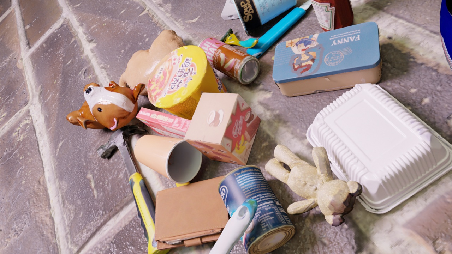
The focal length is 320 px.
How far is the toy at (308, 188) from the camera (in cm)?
46.5
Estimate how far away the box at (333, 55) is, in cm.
53.9
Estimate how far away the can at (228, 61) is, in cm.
66.7
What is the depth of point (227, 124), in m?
0.524
